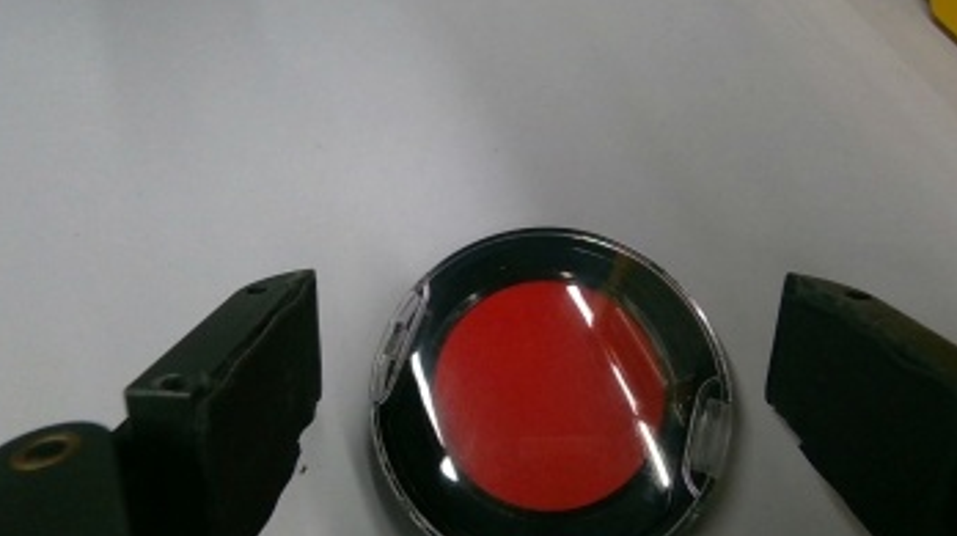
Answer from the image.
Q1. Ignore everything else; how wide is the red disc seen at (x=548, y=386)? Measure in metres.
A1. The red disc seen at (x=548, y=386): about 0.039 metres.

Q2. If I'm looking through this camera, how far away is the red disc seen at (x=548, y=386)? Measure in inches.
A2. Estimated at 4.1 inches.

